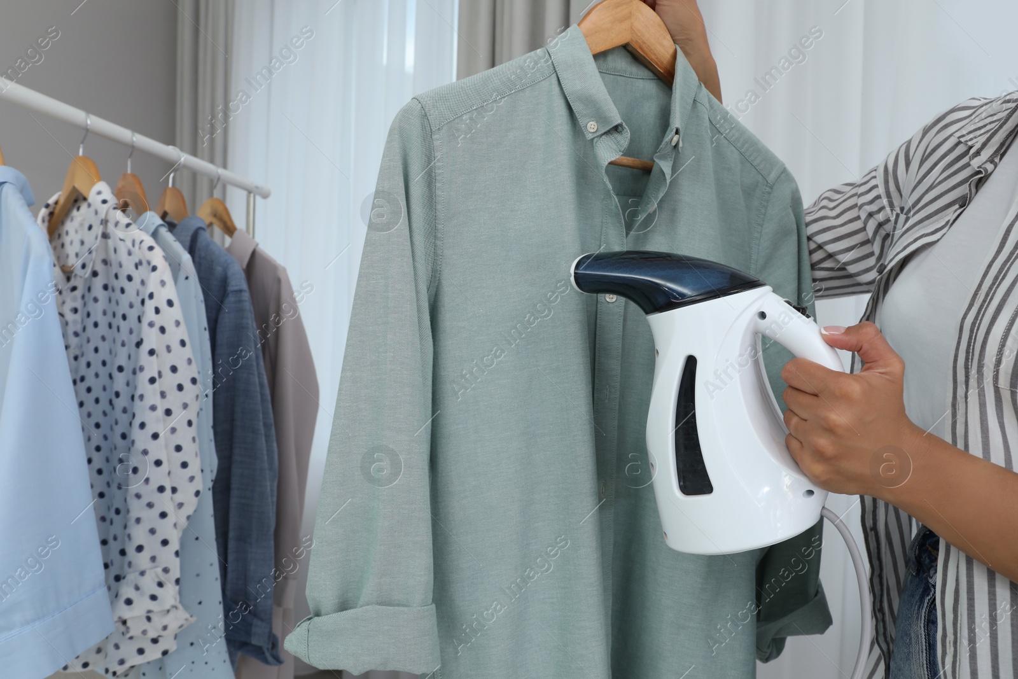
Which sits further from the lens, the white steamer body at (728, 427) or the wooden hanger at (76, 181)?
The wooden hanger.
